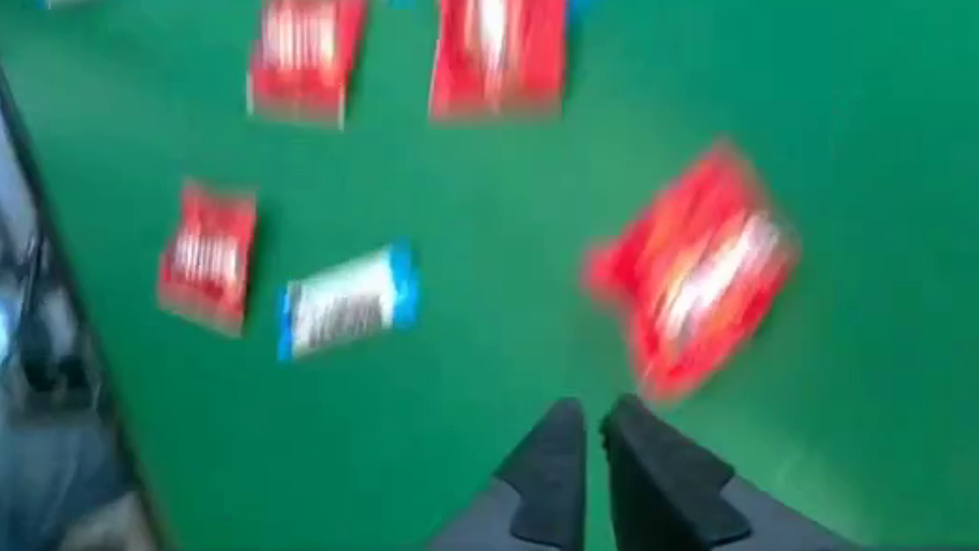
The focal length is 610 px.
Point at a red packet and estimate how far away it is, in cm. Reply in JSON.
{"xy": [692, 290], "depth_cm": 23.6}
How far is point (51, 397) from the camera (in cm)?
41.2
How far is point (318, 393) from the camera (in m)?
0.336
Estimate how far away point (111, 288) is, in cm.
42.3
